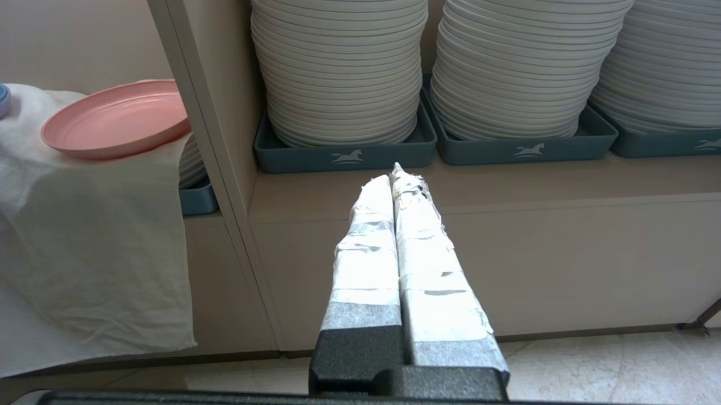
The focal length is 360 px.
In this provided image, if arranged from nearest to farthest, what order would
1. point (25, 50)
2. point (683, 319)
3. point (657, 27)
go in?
point (657, 27) → point (25, 50) → point (683, 319)

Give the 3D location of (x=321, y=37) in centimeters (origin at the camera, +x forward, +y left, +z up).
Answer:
(40.7, 4.4, 19.1)

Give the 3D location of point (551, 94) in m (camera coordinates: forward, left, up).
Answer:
(0.462, -0.250, 0.145)

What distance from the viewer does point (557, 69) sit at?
44.2 centimetres

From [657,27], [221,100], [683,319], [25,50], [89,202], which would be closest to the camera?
[221,100]

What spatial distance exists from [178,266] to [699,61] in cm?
73.9

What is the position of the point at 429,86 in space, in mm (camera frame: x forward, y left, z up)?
(609, -119, 202)

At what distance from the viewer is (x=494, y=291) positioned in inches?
22.79

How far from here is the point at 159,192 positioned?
423 mm

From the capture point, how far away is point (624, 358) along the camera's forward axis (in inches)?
27.02

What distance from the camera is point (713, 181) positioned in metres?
0.49

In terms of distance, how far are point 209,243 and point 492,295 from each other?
0.44 meters

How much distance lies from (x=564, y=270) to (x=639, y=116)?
0.26m

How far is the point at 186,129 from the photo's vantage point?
444 millimetres

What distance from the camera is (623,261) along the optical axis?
0.55 metres

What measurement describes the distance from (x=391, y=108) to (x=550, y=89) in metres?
0.21

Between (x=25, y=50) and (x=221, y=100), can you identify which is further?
(x=25, y=50)

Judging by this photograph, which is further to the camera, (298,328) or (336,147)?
(298,328)

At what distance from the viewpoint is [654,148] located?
1.684ft

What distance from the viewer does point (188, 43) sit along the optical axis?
318mm

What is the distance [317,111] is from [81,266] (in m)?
0.37

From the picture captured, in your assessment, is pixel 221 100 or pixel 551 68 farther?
pixel 551 68

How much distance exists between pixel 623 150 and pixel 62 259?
788 millimetres
